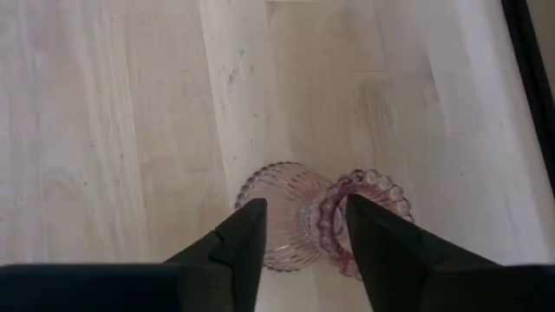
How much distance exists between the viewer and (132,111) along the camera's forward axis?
0.164m

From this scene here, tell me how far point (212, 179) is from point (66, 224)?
7.8 centimetres

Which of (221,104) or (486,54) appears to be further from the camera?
(486,54)

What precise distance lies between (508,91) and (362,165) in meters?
0.177

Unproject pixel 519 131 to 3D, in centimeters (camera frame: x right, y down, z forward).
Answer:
(22.0, -2.4, 25.7)

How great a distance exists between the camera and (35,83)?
151 mm

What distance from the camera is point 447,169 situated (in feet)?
0.743

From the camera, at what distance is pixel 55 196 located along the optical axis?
146 mm

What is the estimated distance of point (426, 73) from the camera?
235 millimetres

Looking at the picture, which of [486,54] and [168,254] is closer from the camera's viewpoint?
[168,254]

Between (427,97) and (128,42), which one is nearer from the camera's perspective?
(128,42)

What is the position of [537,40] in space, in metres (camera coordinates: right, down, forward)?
(0.251, -0.115, 0.274)

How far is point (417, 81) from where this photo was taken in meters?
0.230

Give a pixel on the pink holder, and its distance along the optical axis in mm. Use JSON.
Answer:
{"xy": [303, 212], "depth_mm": 163}

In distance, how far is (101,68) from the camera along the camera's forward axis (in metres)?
0.162

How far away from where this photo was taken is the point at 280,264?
0.547 ft

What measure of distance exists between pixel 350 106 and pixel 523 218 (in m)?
0.186

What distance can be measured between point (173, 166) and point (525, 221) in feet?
0.952
